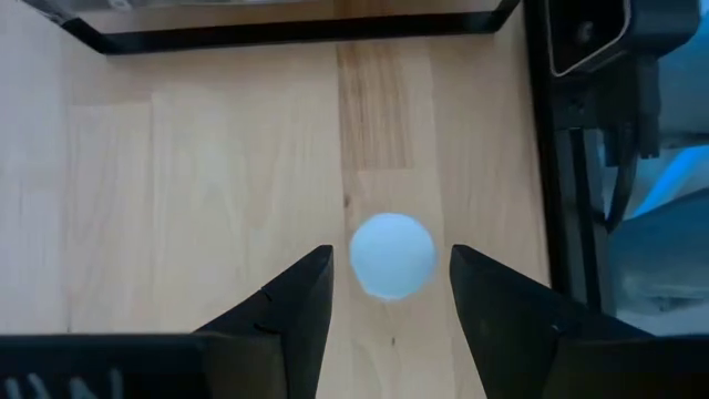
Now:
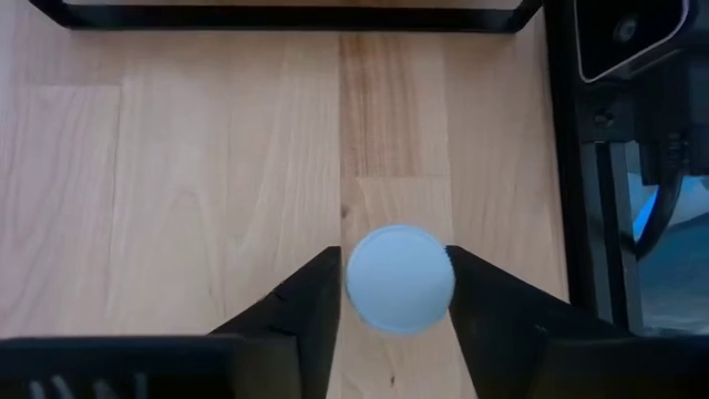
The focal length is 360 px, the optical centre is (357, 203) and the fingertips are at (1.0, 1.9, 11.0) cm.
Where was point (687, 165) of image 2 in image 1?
[639, 149]
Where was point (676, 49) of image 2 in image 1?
[623, 50]
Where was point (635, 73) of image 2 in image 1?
[596, 68]
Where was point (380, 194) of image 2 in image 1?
[377, 184]
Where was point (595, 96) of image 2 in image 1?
[568, 88]
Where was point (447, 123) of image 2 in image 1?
[434, 118]
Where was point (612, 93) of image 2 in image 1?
[582, 84]
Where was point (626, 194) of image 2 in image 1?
[597, 176]
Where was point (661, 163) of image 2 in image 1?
[619, 147]
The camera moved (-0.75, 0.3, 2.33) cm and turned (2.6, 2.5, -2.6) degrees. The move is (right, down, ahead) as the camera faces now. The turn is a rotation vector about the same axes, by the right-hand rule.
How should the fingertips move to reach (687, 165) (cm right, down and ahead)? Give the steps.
Same point in image 1: (639, 149)
Lens distortion: small
Corrected for the turn = (639, 149) rotated by (-2.6, -2.5, 2.6) degrees = (615, 179)
Parallax in x = 615 - 687 = -72 px
Pixels from centre = 615 - 357 = 258 px
Depth = (focal length × move right - pixels from centre × move ahead) / parallax = (360 × (-0.75) - 258 × 2.33) / (-72) = (-270 - 601.14) / (-72) = -871.14 / (-72) = 12.1 cm
Right of the camera = (x - centre x) × depth / focal length = (687 - 357) × 12.1 / 360 = 11.1 cm
Down from the camera = (y - centre y) × depth / focal length = (165 - 203) × 12.1 / 360 = -1.3 cm
From the fingertips = (right, down, depth) - fingertips = (11.1, -1.3, 12.1) - (1.0, 1.9, 11.0) = (10.1, -3.2, 1.1) cm
Between the fingers? no
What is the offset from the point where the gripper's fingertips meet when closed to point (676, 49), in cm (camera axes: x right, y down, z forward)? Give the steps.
Same point in image 1: (623, 50)
Lens distortion: small
Corrected for the turn = (623, 50) rotated by (-2.6, -2.5, 2.6) degrees = (601, 84)
Parallax in x = 601 - 676 = -75 px
Pixels from centre = 601 - 357 = 244 px
Depth = (focal length × move right - pixels from centre × move ahead) / parallax = (360 × (-0.75) - 244 × 2.33) / (-75) = (-270 - 568.52) / (-75) = -838.52 / (-75) = 11.2 cm
Right of the camera = (x - centre x) × depth / focal length = (676 - 357) × 11.2 / 360 = 9.9 cm
Down from the camera = (y - centre y) × depth / focal length = (49 - 203) × 11.2 / 360 = -4.8 cm
From the fingertips = (right, down, depth) - fingertips = (9.9, -4.8, 11.2) - (1.0, 1.9, 11.0) = (8.9, -6.7, 0.2) cm
Between the fingers? no
